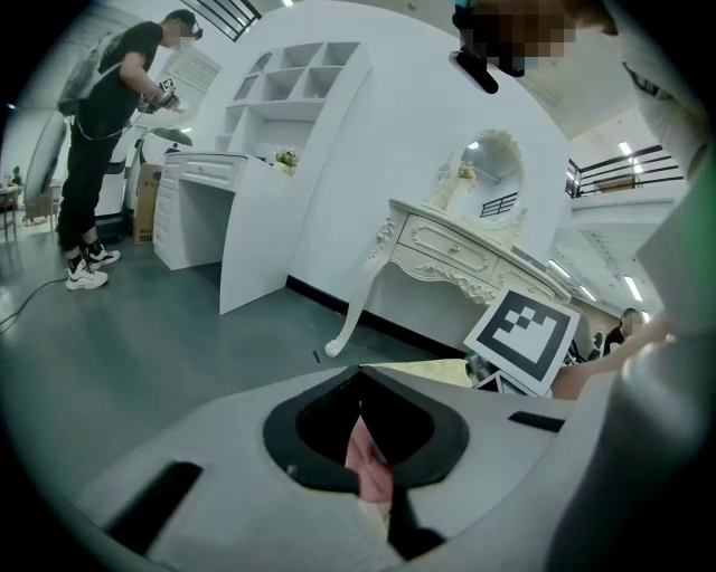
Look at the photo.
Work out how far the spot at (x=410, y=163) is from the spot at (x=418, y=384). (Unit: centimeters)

118.5 cm

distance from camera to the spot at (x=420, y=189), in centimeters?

92.9 cm

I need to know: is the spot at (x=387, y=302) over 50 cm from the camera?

yes

